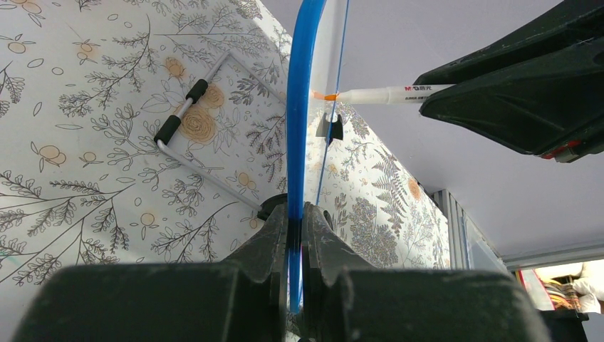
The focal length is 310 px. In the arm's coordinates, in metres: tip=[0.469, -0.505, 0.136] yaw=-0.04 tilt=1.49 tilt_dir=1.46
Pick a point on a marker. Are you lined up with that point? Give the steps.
Marker: at (409, 94)
Spot straight below the gripper: (191, 265)
Error right in the picture ~ 0.033 m
Error up in the picture ~ 0.064 m
Picture right, in the arm's axes = (cos(yaw), sin(yaw)) = (cos(-0.04), sin(-0.04)) = (0.999, -0.040)
Picture up, in the arm's axes = (-sin(yaw), cos(yaw)) = (0.040, 0.999)
Move = error right * picture right + error up * picture up = 0.033 * (0.999, -0.040) + 0.064 * (0.040, 0.999) = (0.036, 0.063) m
Target = tip + move = (0.469, -0.505) + (0.036, 0.063) = (0.505, -0.442) m
Length of the move = sqrt(0.036**2 + 0.063**2) = 0.073 m
Lined up (within 0.02 m)? 0.073 >= 0.02, so no
